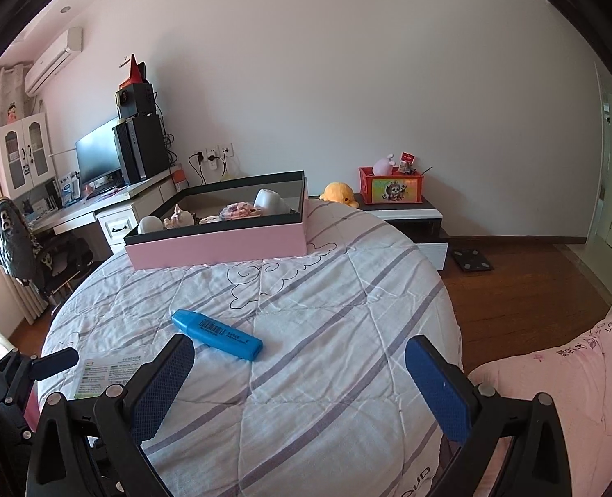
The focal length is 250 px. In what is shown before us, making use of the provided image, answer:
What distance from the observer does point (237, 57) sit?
110.5cm

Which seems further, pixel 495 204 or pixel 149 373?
pixel 495 204

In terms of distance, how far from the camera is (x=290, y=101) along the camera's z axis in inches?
49.07

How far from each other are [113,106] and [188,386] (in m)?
1.974

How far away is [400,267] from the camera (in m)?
0.274

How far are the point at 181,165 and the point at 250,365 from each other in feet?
5.161

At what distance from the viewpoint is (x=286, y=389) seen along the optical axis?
0.160 m

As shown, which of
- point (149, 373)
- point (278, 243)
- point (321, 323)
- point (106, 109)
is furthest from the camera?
point (106, 109)

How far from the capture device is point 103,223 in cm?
102.2

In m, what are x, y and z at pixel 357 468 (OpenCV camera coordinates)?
(0.032, 0.128, 0.104)

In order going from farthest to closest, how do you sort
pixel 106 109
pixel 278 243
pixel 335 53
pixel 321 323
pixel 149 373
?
pixel 106 109 > pixel 335 53 > pixel 278 243 > pixel 321 323 > pixel 149 373

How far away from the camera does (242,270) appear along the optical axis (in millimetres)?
306

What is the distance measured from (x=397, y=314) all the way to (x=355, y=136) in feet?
4.377

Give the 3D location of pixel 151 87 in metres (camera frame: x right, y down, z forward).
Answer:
(-0.902, -0.987, 1.065)

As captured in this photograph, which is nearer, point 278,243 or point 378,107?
point 278,243

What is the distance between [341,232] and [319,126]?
1.158 meters

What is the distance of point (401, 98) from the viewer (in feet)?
3.939

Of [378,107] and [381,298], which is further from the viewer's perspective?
[378,107]

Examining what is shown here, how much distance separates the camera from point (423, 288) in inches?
9.49

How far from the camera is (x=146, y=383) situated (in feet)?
0.215

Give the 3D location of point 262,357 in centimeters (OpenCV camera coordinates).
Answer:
(-3.5, 8.8, 19.0)

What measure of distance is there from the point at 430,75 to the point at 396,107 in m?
0.335

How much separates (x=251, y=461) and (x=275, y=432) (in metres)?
0.027
